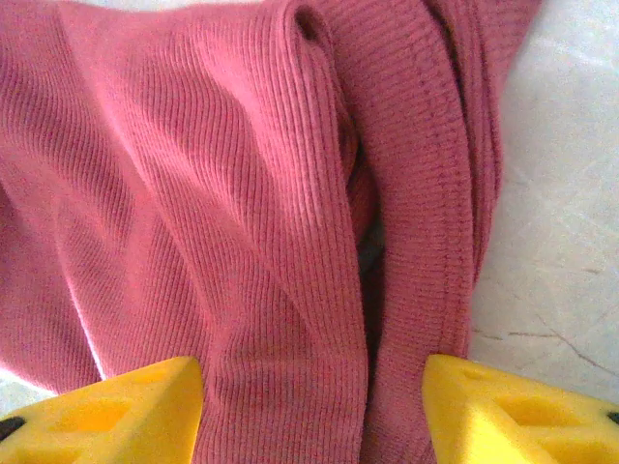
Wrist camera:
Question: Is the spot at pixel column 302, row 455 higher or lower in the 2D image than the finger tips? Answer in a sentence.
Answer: In the 2D image, the spot at pixel column 302, row 455 appears lower than the finger tips.

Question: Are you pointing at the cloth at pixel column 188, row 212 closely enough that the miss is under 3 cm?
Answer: nope

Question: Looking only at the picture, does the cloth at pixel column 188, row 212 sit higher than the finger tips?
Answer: Yep.

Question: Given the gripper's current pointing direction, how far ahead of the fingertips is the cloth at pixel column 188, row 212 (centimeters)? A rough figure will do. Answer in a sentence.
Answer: For the fingertips to be even with the cloth at pixel column 188, row 212, the arm must advance 4 cm.

